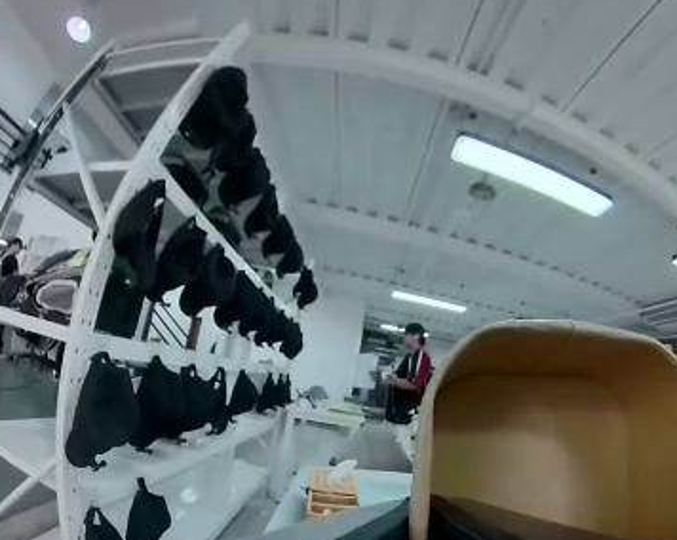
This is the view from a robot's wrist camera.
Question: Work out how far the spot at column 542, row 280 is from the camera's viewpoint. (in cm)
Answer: 310.8 centimeters

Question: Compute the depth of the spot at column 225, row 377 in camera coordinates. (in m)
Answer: 1.147 meters

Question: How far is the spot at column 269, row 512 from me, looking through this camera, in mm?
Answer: 1568 millimeters

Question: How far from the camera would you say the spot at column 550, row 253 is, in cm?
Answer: 286.9 centimeters

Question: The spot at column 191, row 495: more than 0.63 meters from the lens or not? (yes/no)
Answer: Yes

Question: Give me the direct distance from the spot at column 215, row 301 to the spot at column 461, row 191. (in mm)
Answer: 2345 millimeters

